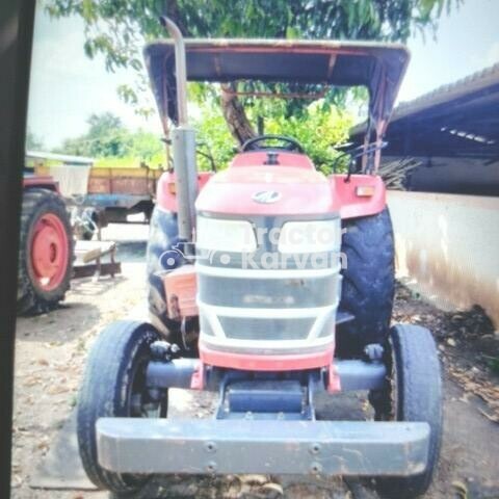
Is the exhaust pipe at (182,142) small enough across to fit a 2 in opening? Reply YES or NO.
NO
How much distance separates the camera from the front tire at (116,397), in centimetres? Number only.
316.9
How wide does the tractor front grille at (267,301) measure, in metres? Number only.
0.624
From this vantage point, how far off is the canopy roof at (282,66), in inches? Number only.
162.6
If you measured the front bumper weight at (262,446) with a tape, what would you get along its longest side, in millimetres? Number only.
1336
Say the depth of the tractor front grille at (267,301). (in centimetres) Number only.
302.8
